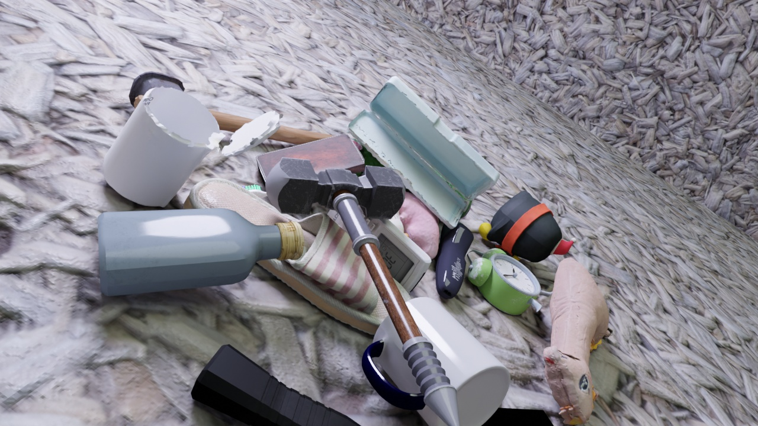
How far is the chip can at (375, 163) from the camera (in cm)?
79.4
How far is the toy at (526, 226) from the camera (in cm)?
84.6
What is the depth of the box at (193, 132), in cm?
51.2
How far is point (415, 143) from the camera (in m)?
0.68
